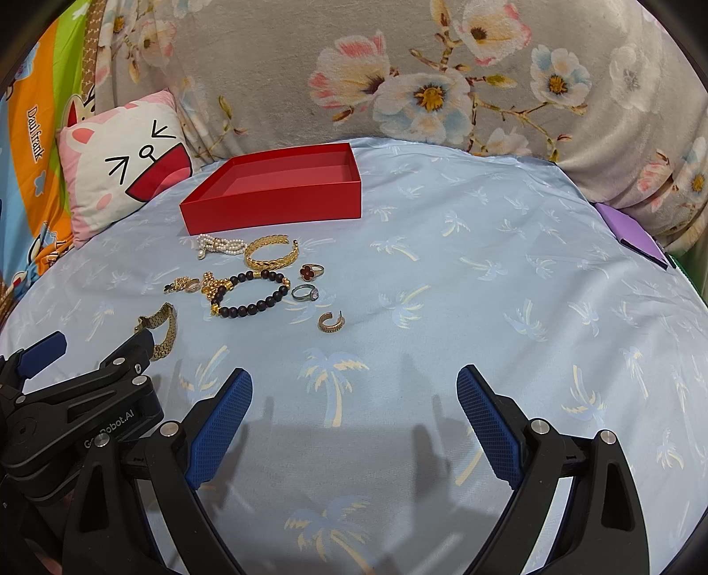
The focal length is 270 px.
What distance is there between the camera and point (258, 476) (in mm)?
114

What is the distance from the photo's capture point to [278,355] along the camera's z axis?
0.178 meters

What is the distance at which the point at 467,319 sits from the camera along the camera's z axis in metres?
0.198

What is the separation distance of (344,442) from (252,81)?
0.691m

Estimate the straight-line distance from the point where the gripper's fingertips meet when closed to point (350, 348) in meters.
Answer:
0.053

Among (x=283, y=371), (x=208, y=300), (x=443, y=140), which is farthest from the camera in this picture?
(x=443, y=140)

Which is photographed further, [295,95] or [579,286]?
[295,95]

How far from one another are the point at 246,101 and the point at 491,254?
2.034ft

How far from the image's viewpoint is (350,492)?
11.0cm

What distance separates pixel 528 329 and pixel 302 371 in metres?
0.174

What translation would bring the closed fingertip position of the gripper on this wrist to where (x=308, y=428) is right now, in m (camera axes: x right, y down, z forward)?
(-0.027, 0.036, 0.009)

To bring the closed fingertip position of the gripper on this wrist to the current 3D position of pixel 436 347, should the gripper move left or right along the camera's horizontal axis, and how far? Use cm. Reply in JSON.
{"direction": "right", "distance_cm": 5.4}

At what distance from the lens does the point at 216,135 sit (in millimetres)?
555

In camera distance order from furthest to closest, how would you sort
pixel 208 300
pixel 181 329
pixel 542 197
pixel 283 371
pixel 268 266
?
pixel 542 197, pixel 268 266, pixel 208 300, pixel 181 329, pixel 283 371

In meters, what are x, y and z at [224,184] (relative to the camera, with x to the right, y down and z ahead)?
(-0.246, -0.212, 0.438)

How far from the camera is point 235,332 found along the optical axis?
0.193 metres

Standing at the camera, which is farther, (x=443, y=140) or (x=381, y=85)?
(x=443, y=140)

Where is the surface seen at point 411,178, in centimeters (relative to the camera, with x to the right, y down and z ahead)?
(9.6, -20.5, 43.3)

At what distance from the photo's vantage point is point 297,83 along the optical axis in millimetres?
458

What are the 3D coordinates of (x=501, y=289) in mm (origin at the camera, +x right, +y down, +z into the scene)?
(133, -8, 226)

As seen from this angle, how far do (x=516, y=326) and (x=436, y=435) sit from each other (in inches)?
4.50

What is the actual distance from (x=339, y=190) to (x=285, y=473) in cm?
28.9

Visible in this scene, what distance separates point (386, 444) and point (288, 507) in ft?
0.204

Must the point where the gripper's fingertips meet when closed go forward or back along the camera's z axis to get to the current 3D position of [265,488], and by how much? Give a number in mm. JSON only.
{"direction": "back", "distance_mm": 20}

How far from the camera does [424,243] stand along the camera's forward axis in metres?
0.286

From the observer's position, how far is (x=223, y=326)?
197 mm

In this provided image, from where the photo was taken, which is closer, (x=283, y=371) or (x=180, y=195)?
(x=283, y=371)
